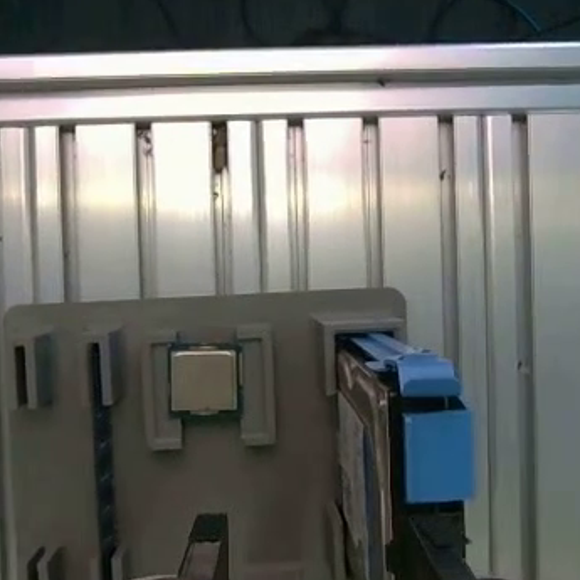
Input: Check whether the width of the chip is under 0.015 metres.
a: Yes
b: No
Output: b
